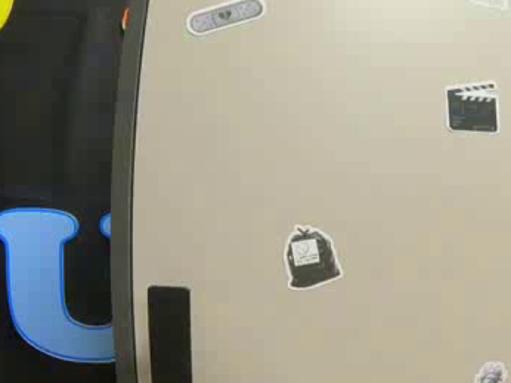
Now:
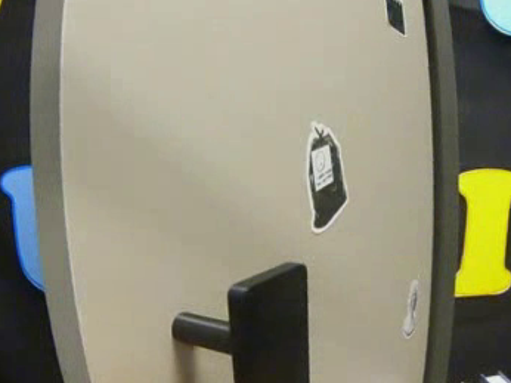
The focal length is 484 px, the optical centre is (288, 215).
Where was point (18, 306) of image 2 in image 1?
[5, 361]
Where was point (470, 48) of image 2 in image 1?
hidden
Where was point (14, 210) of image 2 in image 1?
[7, 255]
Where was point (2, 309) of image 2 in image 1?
out of view
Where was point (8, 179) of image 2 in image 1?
[4, 220]
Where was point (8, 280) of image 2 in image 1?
out of view
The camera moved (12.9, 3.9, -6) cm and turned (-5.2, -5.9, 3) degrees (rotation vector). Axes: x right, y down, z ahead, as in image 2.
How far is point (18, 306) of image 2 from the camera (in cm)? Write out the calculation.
In image 1: (5, 361)
Lens distortion: too large to triangulate
Estimated depth: about 80.9 cm
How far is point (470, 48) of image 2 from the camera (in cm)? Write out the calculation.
In image 1: hidden, so can't triangulate
Estimated depth: about 91.6 cm
